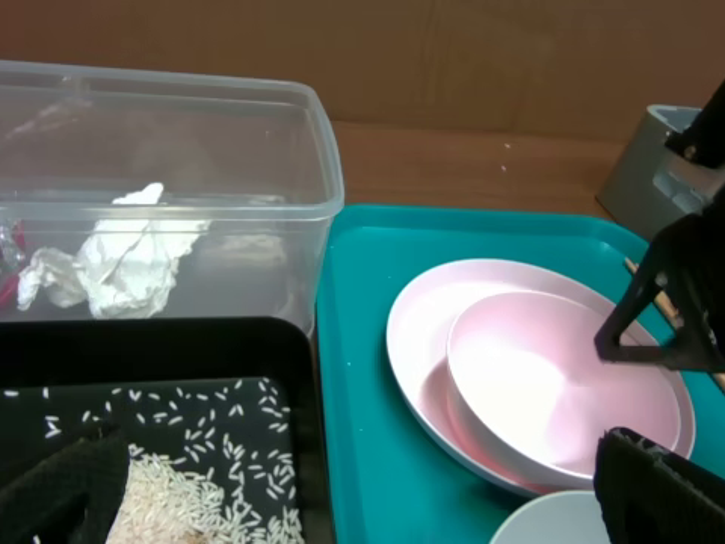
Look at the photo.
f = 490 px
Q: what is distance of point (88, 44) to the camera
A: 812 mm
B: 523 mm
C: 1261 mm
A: B: 523 mm
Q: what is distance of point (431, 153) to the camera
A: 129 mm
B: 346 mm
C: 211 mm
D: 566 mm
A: D: 566 mm
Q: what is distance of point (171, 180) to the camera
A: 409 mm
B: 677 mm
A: A: 409 mm
